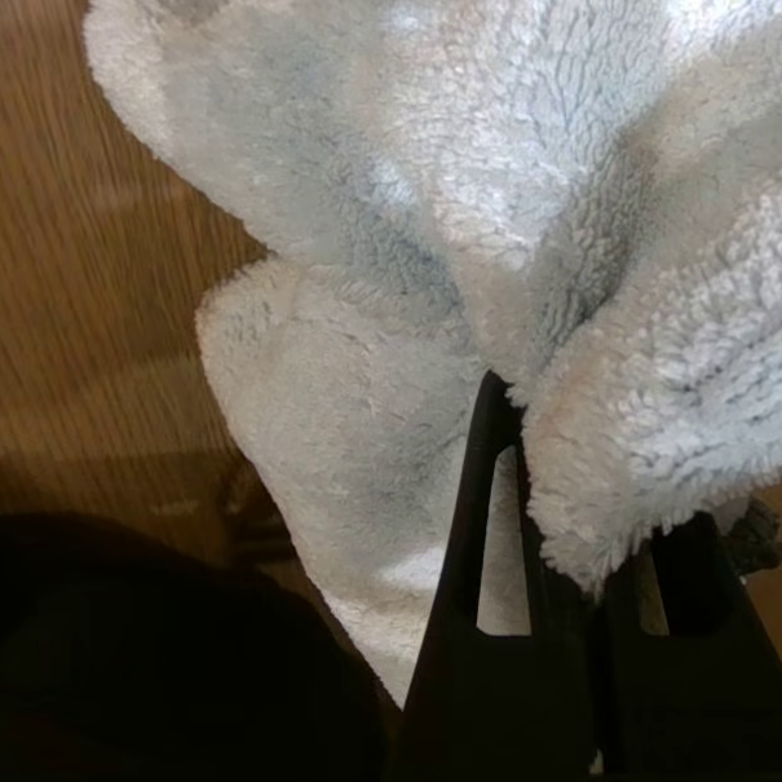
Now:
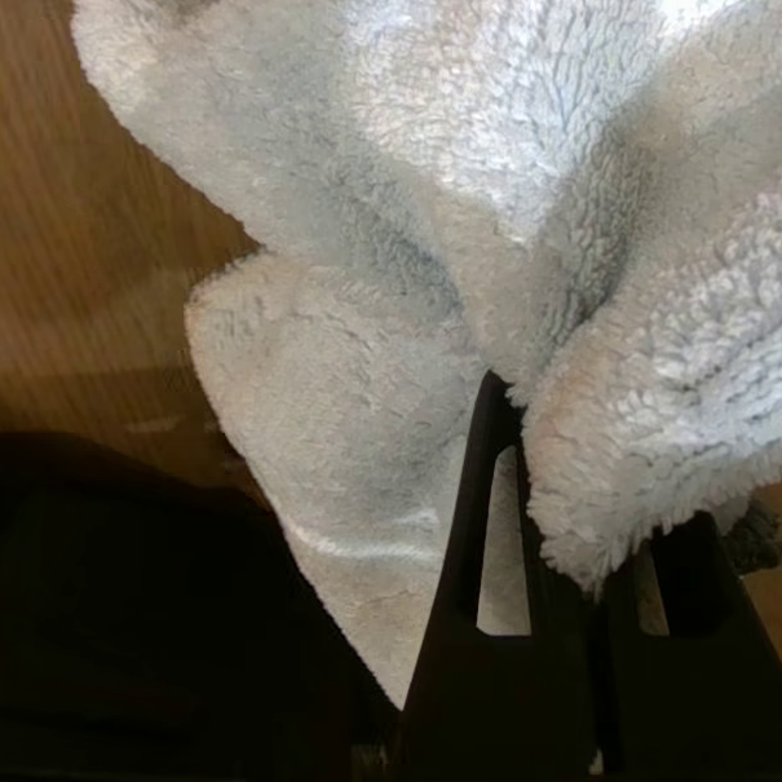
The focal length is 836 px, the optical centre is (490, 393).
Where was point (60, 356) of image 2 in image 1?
[90, 441]
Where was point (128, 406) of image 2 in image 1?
[153, 489]
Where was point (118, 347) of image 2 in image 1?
[146, 432]
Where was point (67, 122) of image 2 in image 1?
[110, 224]
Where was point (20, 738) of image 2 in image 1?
out of view
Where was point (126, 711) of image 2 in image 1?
out of view
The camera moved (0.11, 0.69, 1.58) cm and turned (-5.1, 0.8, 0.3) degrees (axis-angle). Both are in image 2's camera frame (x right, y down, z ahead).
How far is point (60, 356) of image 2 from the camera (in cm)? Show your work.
Same point in image 1: (90, 441)
Lens distortion: small
Corrected for the turn = (90, 441) rotated by (5.1, -0.8, -0.3) degrees = (76, 369)
Parallax in x = 76 − 60 = 16 px
Pixels from centre = 76 − 490 = -414 px
Depth = (focal length × move right − pixels from centre × move ahead) / parallax = (836 × 0.11 − (-414) × 1.58) / 16 = (91.96 − (-654.12)) / 16 = 746.08 / 16 = 46.6 cm
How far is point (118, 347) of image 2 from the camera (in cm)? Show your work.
Same point in image 1: (146, 432)
Lens distortion: small
Corrected for the turn = (146, 432) rotated by (5.1, -0.8, -0.3) degrees = (132, 359)
Parallax in x = 132 − 118 = 14 px
Pixels from centre = 132 − 490 = -358 px
Depth = (focal length × move right − pixels from centre × move ahead) / parallax = (836 × 0.11 − (-358) × 1.58) / 14 = (91.96 − (-565.64)) / 14 = 657.6 / 14 = 47.0 cm
